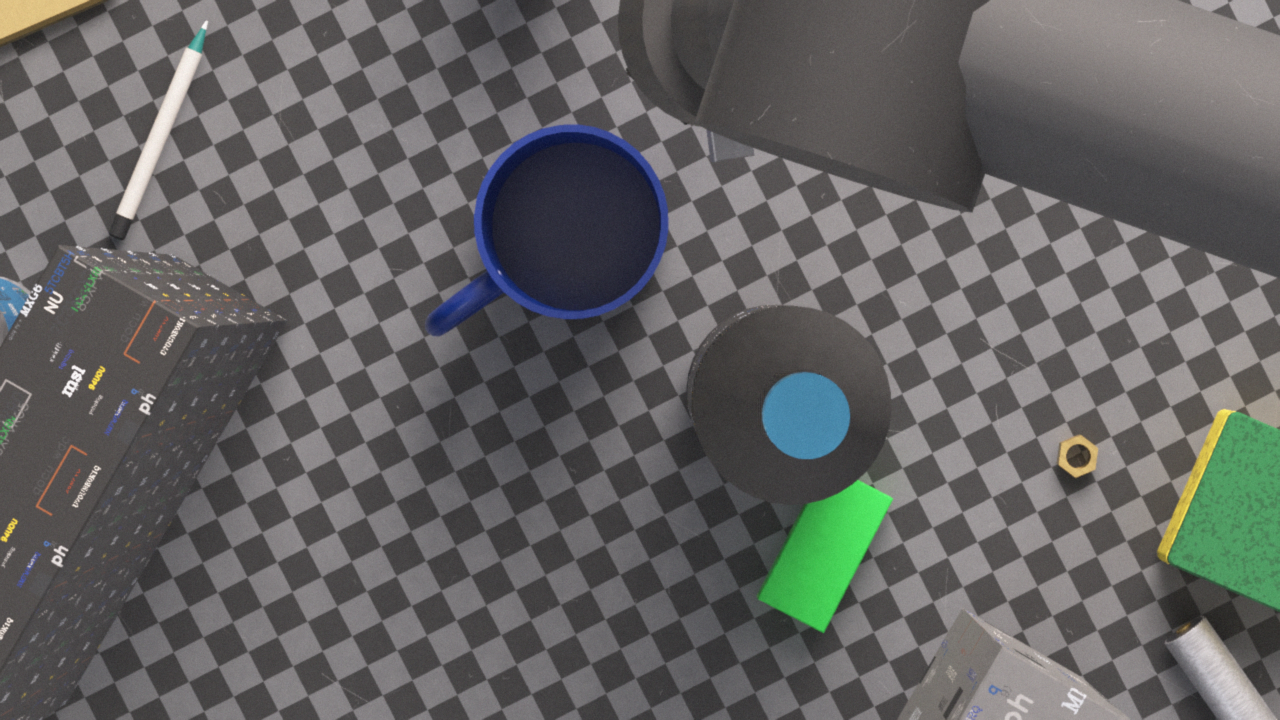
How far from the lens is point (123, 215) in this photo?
4.884ft

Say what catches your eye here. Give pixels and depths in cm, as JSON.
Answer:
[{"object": "block", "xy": [823, 554], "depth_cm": 148.2}, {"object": "nut", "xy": [1088, 464], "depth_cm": 149.0}]

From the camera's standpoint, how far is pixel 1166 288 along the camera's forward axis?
1497 mm

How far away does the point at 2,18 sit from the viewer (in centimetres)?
148.3

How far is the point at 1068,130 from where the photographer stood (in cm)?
107.0

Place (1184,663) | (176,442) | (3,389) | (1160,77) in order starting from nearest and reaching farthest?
(1160,77) → (3,389) → (176,442) → (1184,663)

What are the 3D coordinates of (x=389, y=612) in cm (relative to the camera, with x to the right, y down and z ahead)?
(-10.9, 11.0, 150.0)

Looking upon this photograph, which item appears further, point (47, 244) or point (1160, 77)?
point (47, 244)

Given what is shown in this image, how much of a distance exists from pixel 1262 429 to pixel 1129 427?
0.062 metres

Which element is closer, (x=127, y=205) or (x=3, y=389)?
(x=3, y=389)

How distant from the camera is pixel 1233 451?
1464 millimetres

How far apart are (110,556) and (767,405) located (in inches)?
11.53

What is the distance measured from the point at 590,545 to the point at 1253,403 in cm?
29.6

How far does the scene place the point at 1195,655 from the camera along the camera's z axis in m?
1.480

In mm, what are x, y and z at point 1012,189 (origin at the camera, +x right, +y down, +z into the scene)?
(162, -74, 1496)

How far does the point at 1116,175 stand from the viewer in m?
1.073

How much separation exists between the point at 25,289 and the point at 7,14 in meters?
0.119

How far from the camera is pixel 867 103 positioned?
1.064 metres
